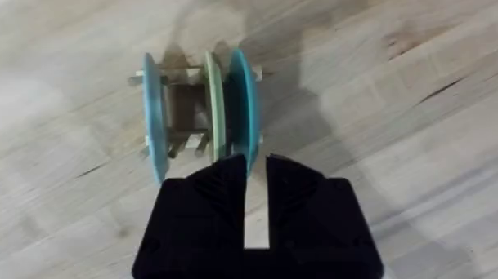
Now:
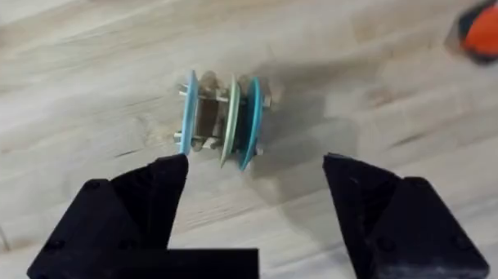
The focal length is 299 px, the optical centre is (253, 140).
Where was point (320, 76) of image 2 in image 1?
[322, 25]
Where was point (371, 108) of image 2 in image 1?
[392, 57]
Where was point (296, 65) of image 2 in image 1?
[288, 16]
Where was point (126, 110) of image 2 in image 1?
[74, 116]
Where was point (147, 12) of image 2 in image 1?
out of view
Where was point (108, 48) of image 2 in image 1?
[23, 36]
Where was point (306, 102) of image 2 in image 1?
[307, 64]
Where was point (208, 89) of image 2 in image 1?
[175, 70]
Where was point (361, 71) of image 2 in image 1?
[374, 9]
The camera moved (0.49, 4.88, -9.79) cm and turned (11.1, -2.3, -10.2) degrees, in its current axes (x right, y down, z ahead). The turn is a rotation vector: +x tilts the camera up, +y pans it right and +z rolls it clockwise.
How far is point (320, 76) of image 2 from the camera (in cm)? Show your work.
Same point in image 1: (322, 25)
Lens distortion: small
With the camera's turn undone = (322, 25) rotated by (-11.1, 2.3, 10.2) degrees = (345, 101)
Disparity in x = 345 - 320 = 25 px
Pixels from centre = 345 - 253 = 92 px
Depth = (focal length * move right - pixels from centre * move ahead) / disparity = (299 * 0.49 - 92 * (-9.79)) / 25 = (146.51 - (-900.68)) / 25 = 1047.19 / 25 = 41.9 cm
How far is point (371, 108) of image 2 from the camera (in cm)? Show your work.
Same point in image 1: (392, 57)
Lens distortion: small
With the camera's turn undone = (392, 57) rotated by (-11.1, 2.3, 10.2) degrees = (410, 142)
Disparity in x = 410 - 371 = 39 px
Pixels from centre = 410 - 253 = 157 px
Depth = (focal length * move right - pixels from centre * move ahead) / disparity = (299 * 0.49 - 157 * (-9.79)) / 39 = (146.51 - (-1537.03)) / 39 = 1683.54 / 39 = 43.2 cm
